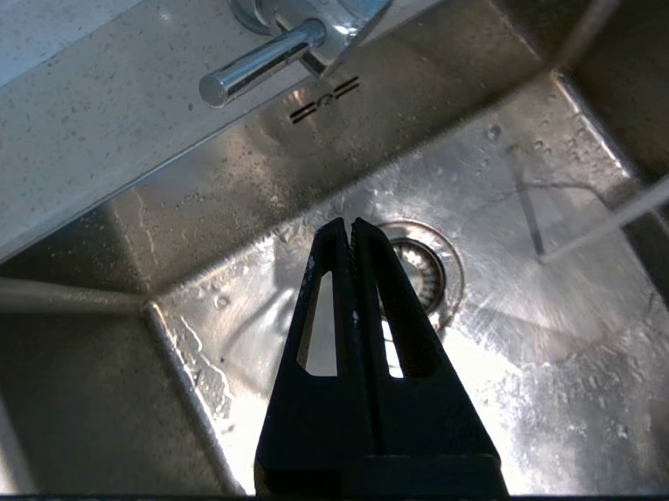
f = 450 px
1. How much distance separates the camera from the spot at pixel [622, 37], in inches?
Roughly 15in.
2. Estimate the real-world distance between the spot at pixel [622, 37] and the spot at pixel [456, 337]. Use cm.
Roughly 29cm.
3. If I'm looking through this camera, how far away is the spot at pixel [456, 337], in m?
Roughly 0.45m.
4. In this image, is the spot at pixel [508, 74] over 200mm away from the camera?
Yes.
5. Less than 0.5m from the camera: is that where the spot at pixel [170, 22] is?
Yes.
